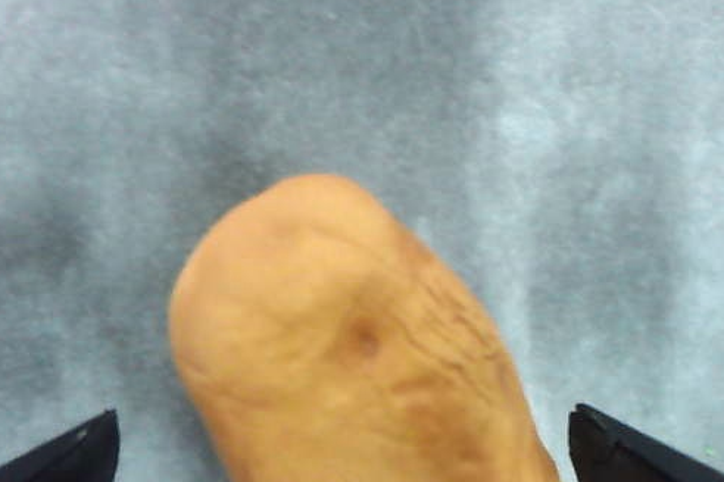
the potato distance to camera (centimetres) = 11.1
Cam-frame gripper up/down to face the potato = up
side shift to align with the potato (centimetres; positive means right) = +0.3
